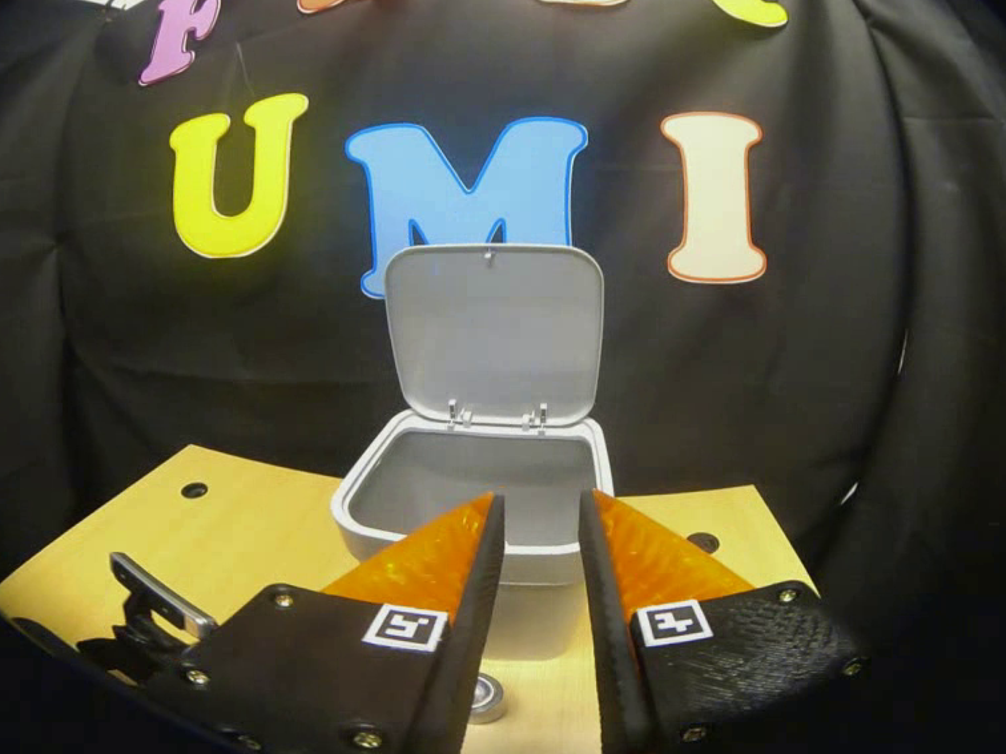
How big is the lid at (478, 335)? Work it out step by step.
True span ~ 19.0 cm
Edges: (390, 335), (600, 335)
Span in the image = 600 - 390 = 210 px
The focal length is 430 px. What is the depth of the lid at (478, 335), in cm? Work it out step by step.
Distance = focal length * true span / span in the image = 430 * 19.0 / 210 = 38.9 cm
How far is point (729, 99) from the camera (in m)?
0.563
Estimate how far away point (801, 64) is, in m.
0.541
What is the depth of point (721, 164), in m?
0.587
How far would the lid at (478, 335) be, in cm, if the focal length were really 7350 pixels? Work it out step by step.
Distance = focal length * true span / span in the image = 7350 * 19.0 / 210 = 665.0 cm
